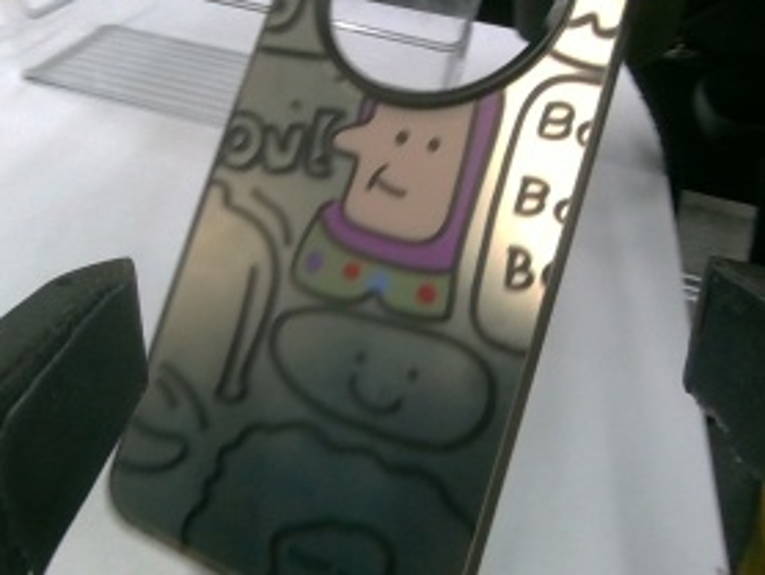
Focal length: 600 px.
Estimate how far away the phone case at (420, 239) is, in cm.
12.6
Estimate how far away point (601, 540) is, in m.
0.182
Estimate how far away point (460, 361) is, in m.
0.110
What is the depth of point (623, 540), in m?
0.183
